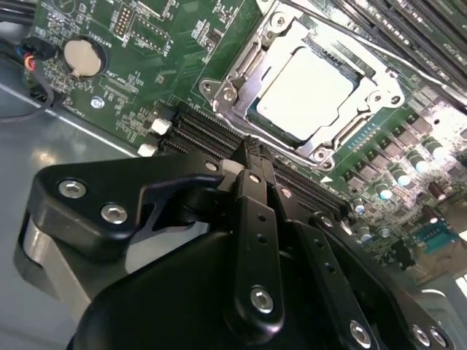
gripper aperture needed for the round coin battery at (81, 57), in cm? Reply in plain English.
Measured across, the round coin battery at (81, 57) comes to 2.3 centimetres.
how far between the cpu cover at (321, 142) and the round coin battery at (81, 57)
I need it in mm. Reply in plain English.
distance from the cpu cover at (321, 142) to the round coin battery at (81, 57) is roughly 147 millimetres
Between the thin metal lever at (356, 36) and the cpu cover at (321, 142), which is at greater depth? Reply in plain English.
Of the pair the thin metal lever at (356, 36) and the cpu cover at (321, 142), the one farther out is the cpu cover.
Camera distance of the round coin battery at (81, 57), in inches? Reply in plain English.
From the lens, the round coin battery at (81, 57) is about 6.2 inches away.
